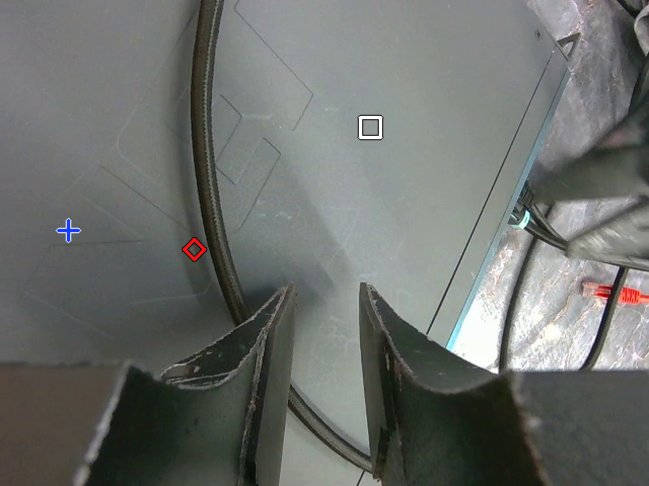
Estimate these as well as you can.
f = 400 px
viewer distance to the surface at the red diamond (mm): 137
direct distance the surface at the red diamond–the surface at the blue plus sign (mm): 37
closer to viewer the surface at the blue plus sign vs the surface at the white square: surface at the blue plus sign
